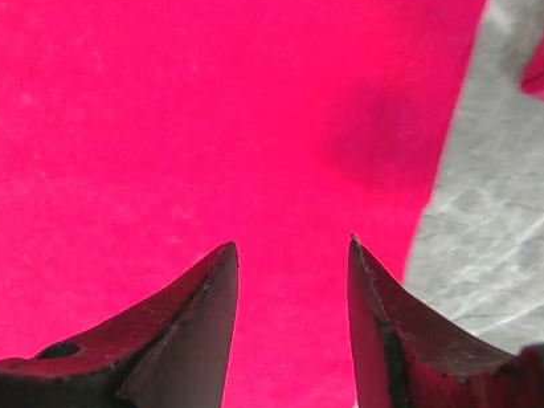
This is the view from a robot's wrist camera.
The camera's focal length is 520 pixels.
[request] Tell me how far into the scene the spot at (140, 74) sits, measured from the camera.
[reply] 6.8 in
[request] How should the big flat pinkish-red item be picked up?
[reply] Pinch it gently near an edge and lift slowly so it doesn't slip or bunch up.
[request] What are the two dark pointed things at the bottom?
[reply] gripper fingers
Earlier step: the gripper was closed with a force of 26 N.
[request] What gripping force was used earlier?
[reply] The gripper was closed with a force of 26 N.
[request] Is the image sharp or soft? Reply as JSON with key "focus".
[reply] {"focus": "soft"}
